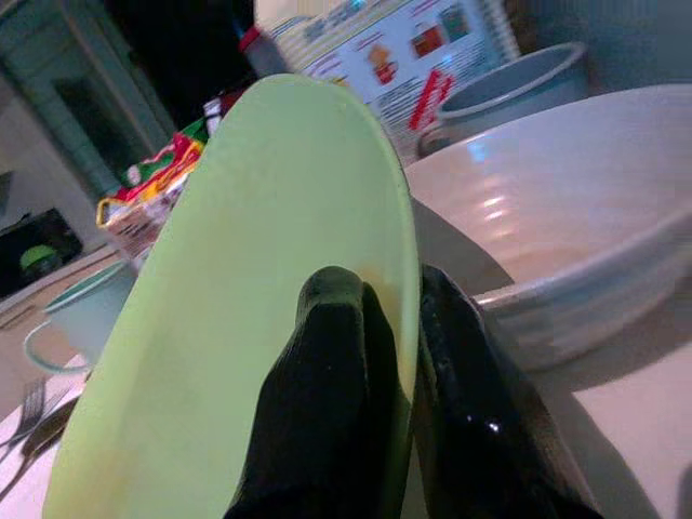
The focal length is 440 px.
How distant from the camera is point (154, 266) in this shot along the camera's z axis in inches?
10.21

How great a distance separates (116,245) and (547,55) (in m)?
0.465

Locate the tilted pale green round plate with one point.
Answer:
[228,357]

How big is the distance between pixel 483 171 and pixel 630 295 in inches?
5.40

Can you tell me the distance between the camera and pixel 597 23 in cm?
23.1

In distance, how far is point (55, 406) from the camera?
39.2 centimetres

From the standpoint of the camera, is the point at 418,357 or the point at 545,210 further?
the point at 545,210

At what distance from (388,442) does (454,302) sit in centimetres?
2.5

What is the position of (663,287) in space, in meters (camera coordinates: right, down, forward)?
(0.088, 0.009, 0.120)

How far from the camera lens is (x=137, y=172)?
591 millimetres

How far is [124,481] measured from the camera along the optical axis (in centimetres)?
20.1

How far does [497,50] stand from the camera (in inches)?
11.12

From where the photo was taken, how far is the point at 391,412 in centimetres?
6.6

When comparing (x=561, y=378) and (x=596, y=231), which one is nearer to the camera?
(x=561, y=378)

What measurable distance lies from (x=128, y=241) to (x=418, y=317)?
1.630 ft

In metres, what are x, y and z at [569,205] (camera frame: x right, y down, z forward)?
(0.110, -0.024, 0.214)

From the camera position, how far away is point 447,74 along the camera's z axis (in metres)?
0.295

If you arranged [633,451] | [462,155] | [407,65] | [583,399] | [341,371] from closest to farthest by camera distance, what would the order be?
[341,371] → [633,451] → [583,399] → [462,155] → [407,65]
